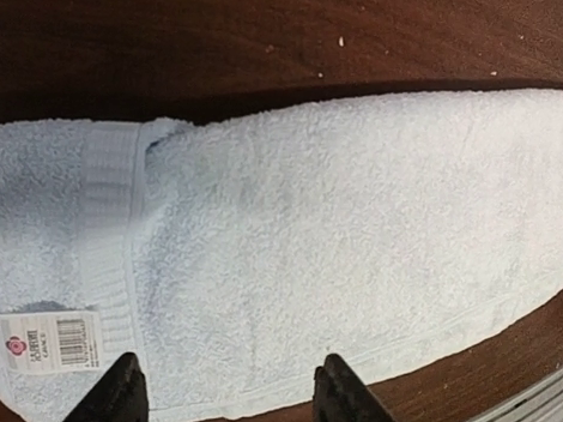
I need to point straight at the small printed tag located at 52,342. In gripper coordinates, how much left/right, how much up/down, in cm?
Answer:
left: 7.9 centimeters, down: 4.9 centimeters
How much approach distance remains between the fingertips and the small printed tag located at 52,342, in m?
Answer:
0.046 meters
